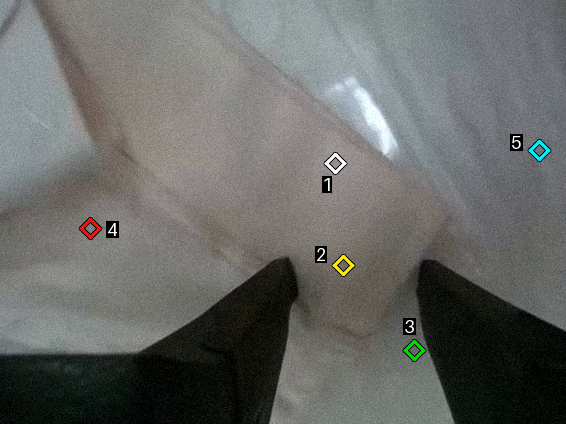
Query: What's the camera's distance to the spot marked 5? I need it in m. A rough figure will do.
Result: Approximately 0.09 metres.
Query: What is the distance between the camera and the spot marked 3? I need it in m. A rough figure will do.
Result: Approximately 0.10 metres.
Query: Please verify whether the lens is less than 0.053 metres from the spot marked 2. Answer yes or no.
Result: No.
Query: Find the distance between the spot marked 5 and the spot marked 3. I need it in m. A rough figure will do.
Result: Approximately 0.06 metres.
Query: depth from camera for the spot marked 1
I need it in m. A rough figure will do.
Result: Approximately 0.10 metres.
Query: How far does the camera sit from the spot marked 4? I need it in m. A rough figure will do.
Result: Approximately 0.12 metres.
